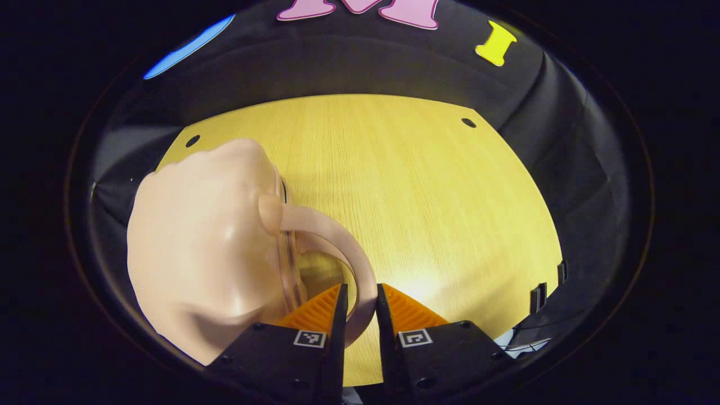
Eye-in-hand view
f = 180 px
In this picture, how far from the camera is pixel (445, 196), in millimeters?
260 millimeters
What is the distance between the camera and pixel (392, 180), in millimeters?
263 millimeters
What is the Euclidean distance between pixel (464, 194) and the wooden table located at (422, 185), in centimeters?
8.0 centimeters
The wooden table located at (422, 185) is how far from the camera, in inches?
10.4 inches
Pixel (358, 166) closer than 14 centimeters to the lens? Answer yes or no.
no
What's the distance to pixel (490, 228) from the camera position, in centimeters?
24.1 centimeters
